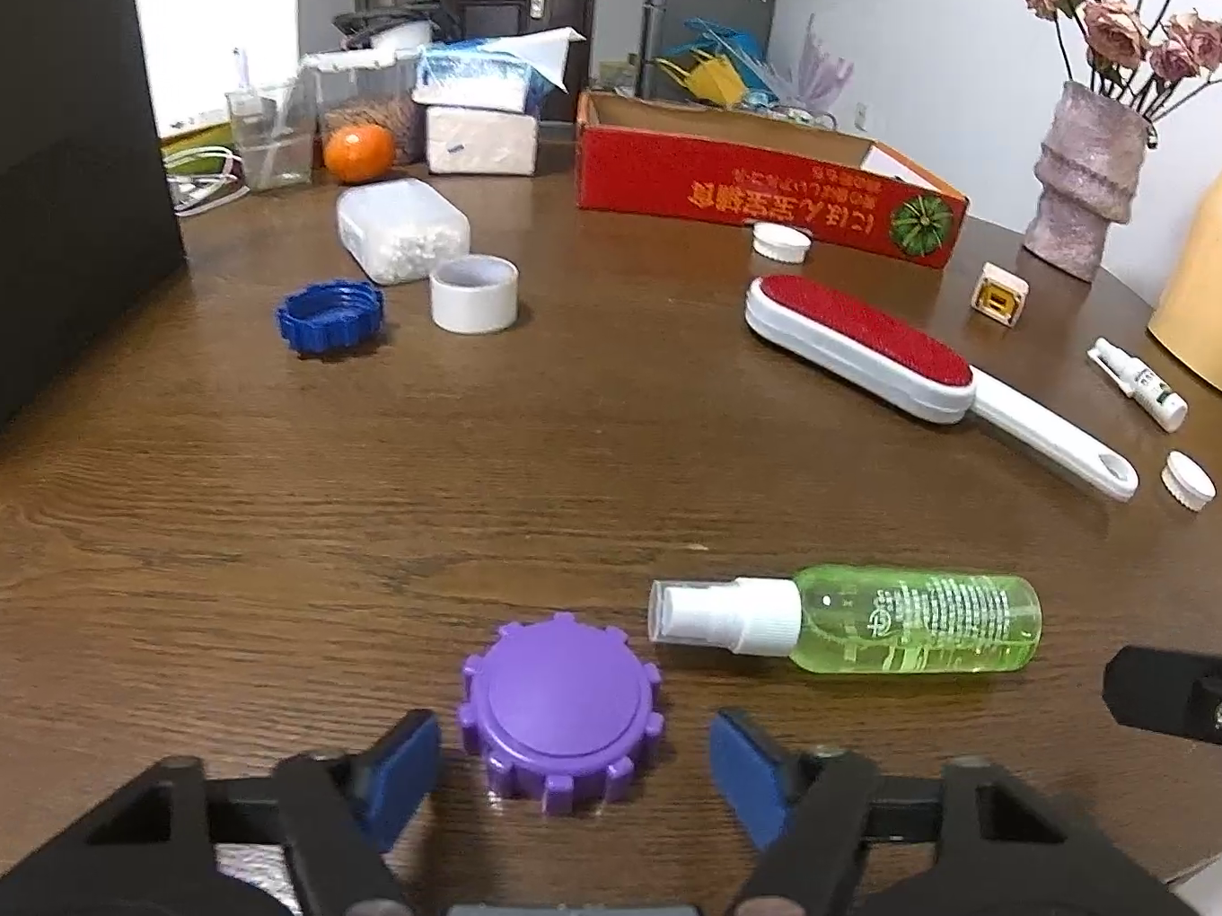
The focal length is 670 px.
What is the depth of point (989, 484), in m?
0.27
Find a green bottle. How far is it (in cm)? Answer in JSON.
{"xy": [827, 617], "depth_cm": 17.8}
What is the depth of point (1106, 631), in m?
0.22
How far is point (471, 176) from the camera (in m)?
0.53
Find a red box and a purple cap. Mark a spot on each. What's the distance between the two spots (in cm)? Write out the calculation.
Red box: at (702, 162), depth ≈ 43.8 cm
Purple cap: at (558, 710), depth ≈ 15.5 cm
Difference across the image ≈ 34.7 cm
Depth difference = 43.8 - 15.5 = 28.3 cm
Straight-line distance = sqrt(difference across the image^2 + depth difference^2) = sqrt(34.7^2 + 28.3^2) = 44.8 cm
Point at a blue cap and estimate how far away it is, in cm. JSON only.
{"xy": [333, 330], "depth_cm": 29.0}
